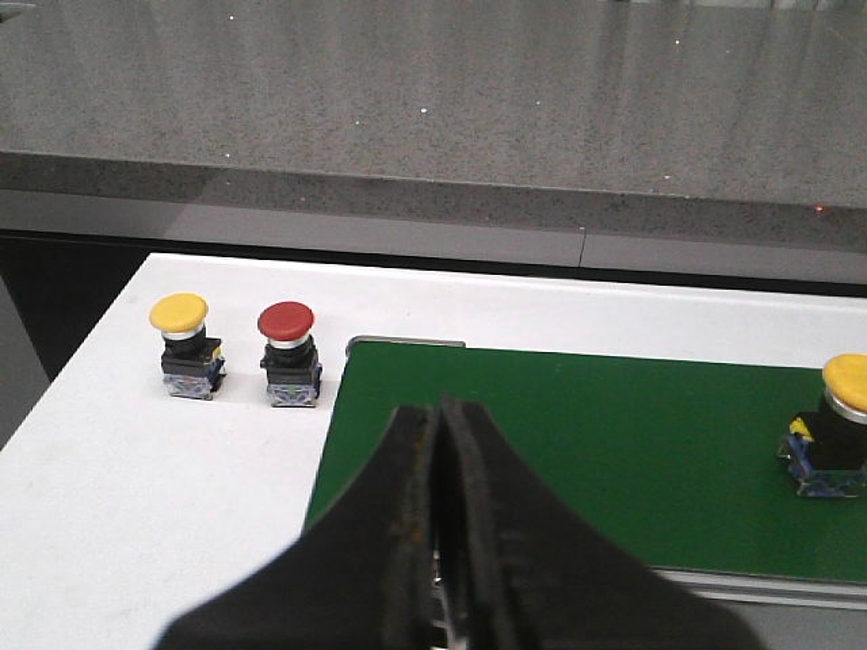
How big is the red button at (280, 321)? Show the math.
Physical size ≈ 3.8 cm
Edge pixels: (258, 321), (313, 321)
Size in the image = 313 - 258 = 55 px
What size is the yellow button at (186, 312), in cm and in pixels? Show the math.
Physical size ≈ 3.7 cm
Edge pixels: (151, 312), (206, 312)
Size in the image = 206 - 151 = 55 px
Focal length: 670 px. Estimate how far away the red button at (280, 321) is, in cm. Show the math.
Distance from the camera = focal length * physical size / size in the image = 670 * 3.8 / 55 = 46.3 cm
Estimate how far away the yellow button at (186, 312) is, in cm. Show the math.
Distance from the camera = focal length * physical size / size in the image = 670 * 3.7 / 55 = 45.1 cm
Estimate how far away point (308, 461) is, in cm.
46.0
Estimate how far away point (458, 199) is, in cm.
59.1
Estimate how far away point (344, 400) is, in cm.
41.0
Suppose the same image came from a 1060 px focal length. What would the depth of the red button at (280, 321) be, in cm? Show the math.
Distance from the camera = focal length * physical size / size in the image = 1060 * 3.8 / 55 = 73.2 cm
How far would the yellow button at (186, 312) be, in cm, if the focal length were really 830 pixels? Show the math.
Distance from the camera = focal length * physical size / size in the image = 830 * 3.7 / 55 = 55.8 cm
